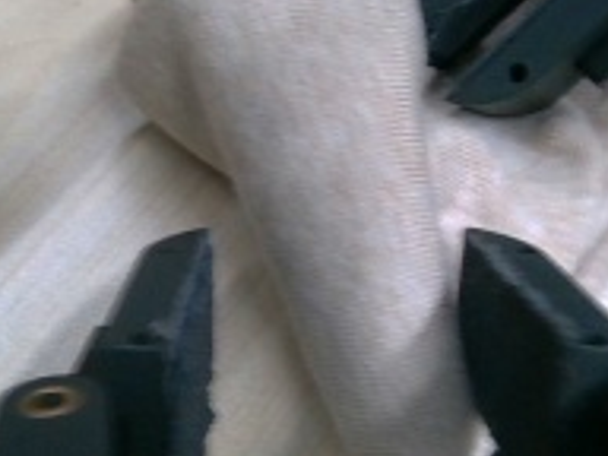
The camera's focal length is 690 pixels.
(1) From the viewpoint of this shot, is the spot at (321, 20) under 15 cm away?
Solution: Yes
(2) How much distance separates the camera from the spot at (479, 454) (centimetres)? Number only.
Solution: 11.2
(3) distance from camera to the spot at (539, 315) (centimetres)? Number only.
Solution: 7.4
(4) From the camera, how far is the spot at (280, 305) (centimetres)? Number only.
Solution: 11.8
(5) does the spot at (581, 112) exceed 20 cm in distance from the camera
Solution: No
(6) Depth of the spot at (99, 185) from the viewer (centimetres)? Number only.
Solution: 12.1
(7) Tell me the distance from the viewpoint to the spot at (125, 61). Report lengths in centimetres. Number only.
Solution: 11.7
